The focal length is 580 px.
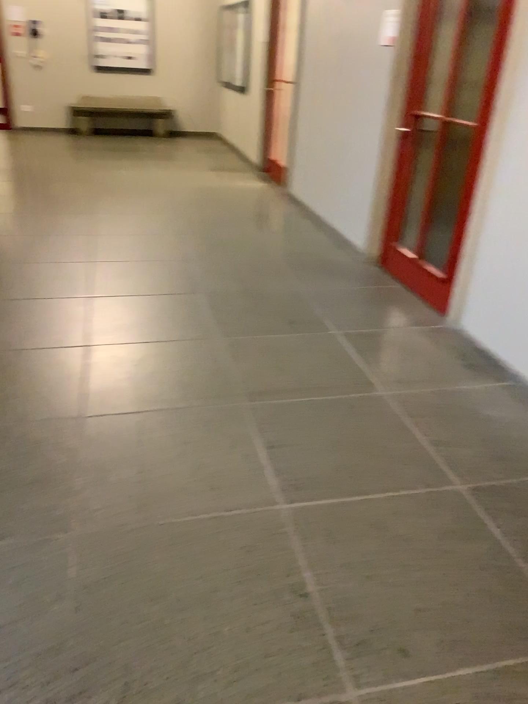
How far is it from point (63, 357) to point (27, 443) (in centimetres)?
71

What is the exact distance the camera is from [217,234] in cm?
498

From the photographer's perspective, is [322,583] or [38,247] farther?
[38,247]

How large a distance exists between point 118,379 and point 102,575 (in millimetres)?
1153

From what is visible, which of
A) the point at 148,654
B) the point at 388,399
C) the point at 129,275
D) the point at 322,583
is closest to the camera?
the point at 148,654

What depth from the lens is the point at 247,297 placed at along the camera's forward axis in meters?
3.77

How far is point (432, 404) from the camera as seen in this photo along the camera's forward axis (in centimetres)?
271

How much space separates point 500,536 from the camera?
1.97 m

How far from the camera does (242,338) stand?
10.6ft

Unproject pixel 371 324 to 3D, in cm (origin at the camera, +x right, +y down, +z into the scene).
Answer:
(65, -12, 348)

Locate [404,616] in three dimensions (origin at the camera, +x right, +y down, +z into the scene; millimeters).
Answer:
(404, 776, 1662)

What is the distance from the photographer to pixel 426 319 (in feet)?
11.9

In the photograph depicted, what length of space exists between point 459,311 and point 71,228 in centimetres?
325

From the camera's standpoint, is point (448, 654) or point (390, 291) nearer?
point (448, 654)

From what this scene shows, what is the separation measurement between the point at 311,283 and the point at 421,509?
224 centimetres

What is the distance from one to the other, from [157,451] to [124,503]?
0.31 meters

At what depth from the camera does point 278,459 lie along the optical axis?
2283 mm

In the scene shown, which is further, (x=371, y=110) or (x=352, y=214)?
(x=352, y=214)

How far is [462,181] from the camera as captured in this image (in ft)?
11.1

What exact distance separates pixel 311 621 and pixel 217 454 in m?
0.81

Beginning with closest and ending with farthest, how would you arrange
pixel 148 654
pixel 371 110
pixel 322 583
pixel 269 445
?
pixel 148 654 → pixel 322 583 → pixel 269 445 → pixel 371 110

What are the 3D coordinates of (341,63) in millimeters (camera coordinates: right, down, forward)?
(635, -2285, 4734)

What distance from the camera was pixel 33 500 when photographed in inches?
78.4
